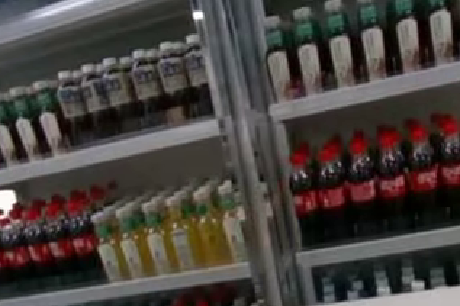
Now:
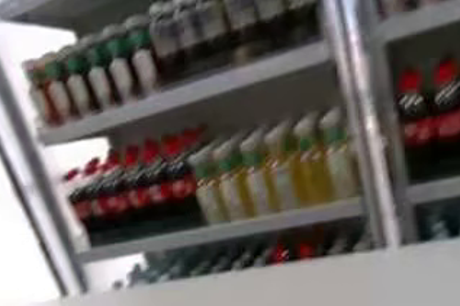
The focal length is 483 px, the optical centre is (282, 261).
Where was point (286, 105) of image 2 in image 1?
[193, 169]
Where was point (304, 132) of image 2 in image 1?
[202, 198]
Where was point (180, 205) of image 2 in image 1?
[81, 261]
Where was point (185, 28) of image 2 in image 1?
[91, 95]
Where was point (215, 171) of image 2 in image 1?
[117, 230]
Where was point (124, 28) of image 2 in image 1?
[32, 89]
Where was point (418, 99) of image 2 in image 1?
[306, 173]
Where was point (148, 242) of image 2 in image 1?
[47, 298]
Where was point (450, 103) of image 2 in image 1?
[334, 179]
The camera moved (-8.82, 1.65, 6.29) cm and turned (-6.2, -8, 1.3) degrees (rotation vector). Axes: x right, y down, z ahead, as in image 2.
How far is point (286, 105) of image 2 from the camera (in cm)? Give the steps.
Same point in image 1: (193, 169)
Lens distortion: small
Corrected for the turn = (193, 169) rotated by (6.2, 8, -1.3) degrees = (257, 117)
Disparity in x = 257 - 286 = -29 px
Pixels from centre = 257 - 282 = -25 px
Depth = (focal length * move right - pixels from centre * move ahead) / disparity = (483 * (-8.82) - (-25) * 6.29) / (-29) = (-4260.06 - (-157.25)) / (-29) = -4102.81 / (-29) = 141.5 cm
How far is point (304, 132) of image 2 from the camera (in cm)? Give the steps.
Same point in image 1: (202, 198)
Lens distortion: small
Corrected for the turn = (202, 198) rotated by (6.2, 8, -1.3) degrees = (267, 146)
Disparity in x = 267 - 304 = -37 px
Pixels from centre = 267 - 282 = -15 px
Depth = (focal length * move right - pixels from centre * move ahead) / disparity = (483 * (-8.82) - (-15) * 6.29) / (-37) = (-4260.06 - (-94.35)) / (-37) = -4165.71 / (-37) = 112.6 cm
